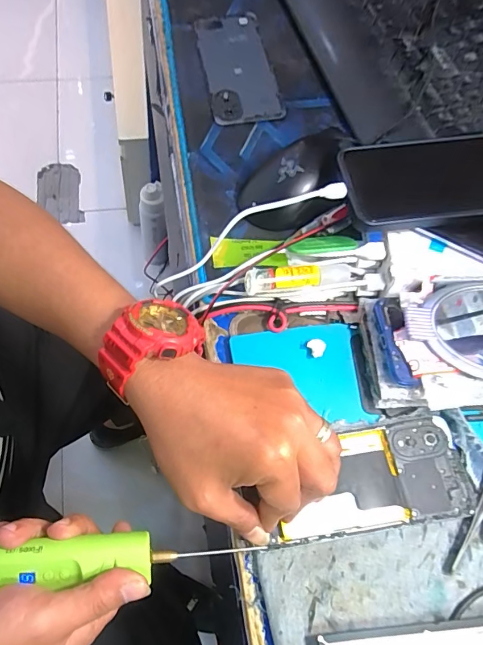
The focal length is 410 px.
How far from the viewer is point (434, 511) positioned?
297 mm

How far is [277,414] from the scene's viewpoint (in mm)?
233

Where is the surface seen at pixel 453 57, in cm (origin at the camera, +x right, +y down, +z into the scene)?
(19.5, -24.3, 50.7)

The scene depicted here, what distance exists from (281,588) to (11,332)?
452mm

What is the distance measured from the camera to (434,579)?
0.28 m

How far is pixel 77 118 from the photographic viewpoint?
175.4 centimetres

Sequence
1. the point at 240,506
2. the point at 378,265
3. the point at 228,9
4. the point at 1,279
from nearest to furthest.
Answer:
the point at 240,506, the point at 1,279, the point at 378,265, the point at 228,9

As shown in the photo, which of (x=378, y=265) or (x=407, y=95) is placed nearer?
(x=378, y=265)

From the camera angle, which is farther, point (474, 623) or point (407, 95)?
point (407, 95)

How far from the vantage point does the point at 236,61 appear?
516 millimetres

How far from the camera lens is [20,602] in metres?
0.19

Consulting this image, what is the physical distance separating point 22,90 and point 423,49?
5.853ft

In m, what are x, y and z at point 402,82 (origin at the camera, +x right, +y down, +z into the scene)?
(0.144, -0.217, 0.488)

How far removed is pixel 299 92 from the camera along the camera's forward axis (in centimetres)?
50.3

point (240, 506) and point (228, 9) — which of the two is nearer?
point (240, 506)

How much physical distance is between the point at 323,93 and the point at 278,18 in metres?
0.13

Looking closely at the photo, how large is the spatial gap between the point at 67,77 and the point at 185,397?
1.91 meters

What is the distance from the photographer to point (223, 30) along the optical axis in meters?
0.54

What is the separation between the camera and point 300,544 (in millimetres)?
272

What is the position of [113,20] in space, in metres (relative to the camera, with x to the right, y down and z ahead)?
(-0.487, -1.021, 1.641)

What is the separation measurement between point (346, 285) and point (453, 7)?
13.47 inches

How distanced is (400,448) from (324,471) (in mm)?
99

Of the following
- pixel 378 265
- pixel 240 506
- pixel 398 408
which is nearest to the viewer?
pixel 240 506
